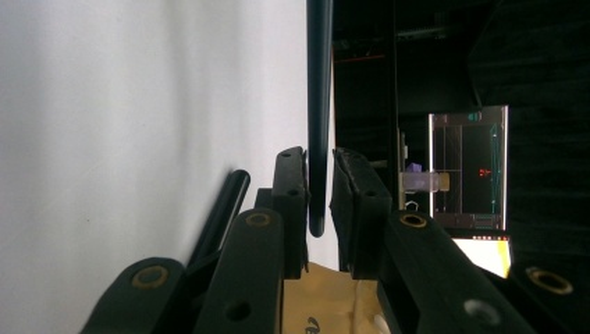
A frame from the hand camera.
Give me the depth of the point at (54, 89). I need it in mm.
around 88 millimetres
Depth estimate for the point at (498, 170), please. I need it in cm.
around 141.2 centimetres
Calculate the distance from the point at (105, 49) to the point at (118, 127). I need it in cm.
around 2.7 centimetres
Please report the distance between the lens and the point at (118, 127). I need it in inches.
around 4.2 inches
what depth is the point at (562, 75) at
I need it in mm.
around 1643 millimetres
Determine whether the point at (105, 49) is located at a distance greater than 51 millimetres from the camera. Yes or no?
yes
